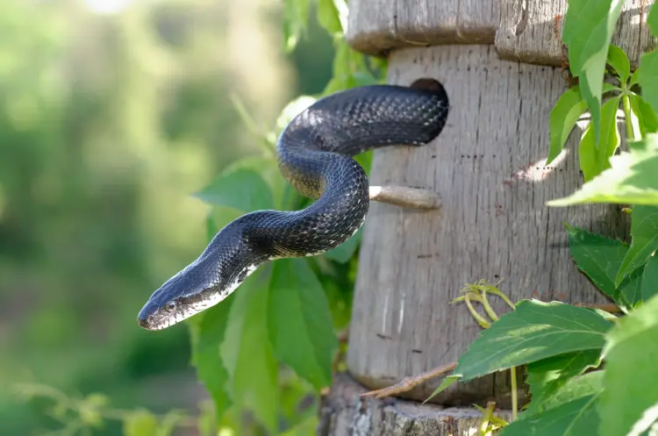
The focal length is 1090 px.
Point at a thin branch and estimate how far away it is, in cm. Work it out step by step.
Location: (405, 196)
Opposite edges: (369, 192), (440, 202)
Apparent size = √((440 − 369)² + (202 − 192)²) = 72 px
Real size ≈ 4.2 cm
Distance = focal length × real size / apparent size = 1090 × 4.2 / 72 = 63.6 cm
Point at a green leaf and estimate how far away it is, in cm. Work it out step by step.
Location: (251, 350)
Opposite edges: (249, 276), (260, 422)
Apparent size = √((260 − 249)² + (422 − 276)²) = 146 px
Real size ≈ 9.7 cm
Distance = focal length × real size / apparent size = 1090 × 9.7 / 146 = 72.4 cm
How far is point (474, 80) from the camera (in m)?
0.664
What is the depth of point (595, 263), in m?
0.594
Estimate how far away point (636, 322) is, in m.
0.425
